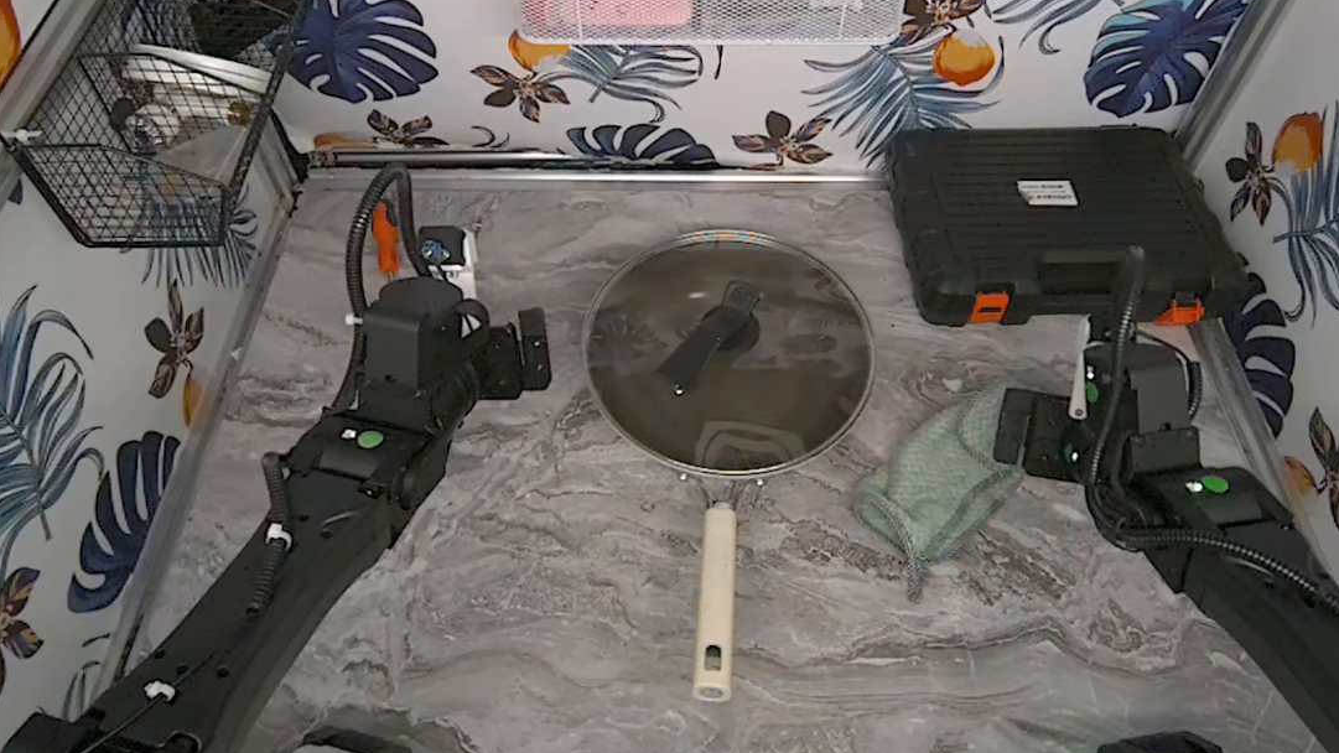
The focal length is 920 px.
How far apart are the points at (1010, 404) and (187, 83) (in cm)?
76.5
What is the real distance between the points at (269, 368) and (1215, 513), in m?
0.93
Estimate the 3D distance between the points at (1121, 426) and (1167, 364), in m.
0.05
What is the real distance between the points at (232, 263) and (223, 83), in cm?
40.6
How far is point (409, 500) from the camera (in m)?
0.59
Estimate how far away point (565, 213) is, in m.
1.22
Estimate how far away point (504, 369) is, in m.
0.75
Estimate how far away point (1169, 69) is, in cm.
114.3
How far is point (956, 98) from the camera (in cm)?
118.2
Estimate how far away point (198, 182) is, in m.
0.75
